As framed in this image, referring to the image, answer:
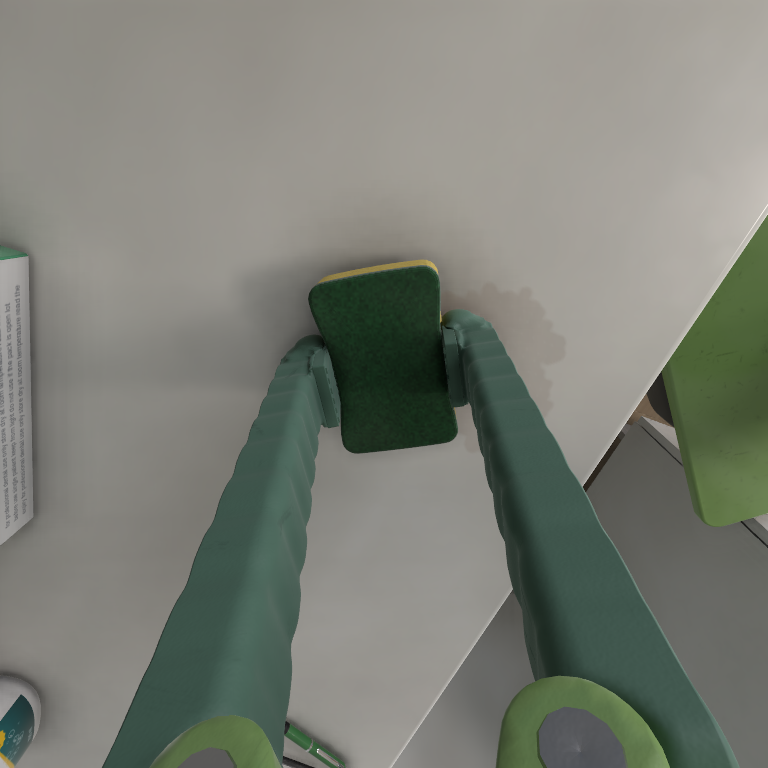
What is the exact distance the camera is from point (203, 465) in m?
0.301

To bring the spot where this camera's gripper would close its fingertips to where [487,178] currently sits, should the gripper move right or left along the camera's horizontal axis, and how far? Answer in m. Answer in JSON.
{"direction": "right", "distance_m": 0.051}

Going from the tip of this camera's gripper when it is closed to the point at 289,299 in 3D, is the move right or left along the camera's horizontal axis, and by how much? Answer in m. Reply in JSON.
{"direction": "left", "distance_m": 0.058}

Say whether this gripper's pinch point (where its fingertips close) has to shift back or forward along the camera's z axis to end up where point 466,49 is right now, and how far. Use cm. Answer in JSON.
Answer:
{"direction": "back", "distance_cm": 3.1}

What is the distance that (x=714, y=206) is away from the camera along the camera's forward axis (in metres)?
0.225

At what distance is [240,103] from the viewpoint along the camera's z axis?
0.215m

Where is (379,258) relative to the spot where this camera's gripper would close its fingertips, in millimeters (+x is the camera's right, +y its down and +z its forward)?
(-5, -58, 8)

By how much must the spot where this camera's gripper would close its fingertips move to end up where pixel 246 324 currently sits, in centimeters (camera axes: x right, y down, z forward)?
(-8.5, -2.4, 2.6)

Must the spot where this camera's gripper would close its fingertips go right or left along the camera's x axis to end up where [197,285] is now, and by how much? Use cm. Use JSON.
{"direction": "left", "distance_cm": 11.1}

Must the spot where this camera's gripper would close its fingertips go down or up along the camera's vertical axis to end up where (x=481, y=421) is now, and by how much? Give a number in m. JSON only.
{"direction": "down", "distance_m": 0.024}

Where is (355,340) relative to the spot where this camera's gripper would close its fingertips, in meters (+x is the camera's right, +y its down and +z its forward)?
(-0.017, -0.010, -0.019)

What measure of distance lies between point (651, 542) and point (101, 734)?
3.183 ft

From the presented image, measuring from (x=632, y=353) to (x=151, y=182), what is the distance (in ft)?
0.941

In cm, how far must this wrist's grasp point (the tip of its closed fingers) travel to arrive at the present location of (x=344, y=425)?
4.2

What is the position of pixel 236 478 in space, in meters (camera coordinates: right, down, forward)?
(-0.042, 0.027, 0.125)

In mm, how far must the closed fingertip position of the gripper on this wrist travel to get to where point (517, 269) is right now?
89

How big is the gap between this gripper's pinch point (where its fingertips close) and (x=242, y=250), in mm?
104

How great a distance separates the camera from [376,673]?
1.246ft

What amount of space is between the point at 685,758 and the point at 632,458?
1.156m

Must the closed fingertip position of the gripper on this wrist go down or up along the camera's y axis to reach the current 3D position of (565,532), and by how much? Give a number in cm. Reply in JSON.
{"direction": "down", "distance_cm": 4.1}
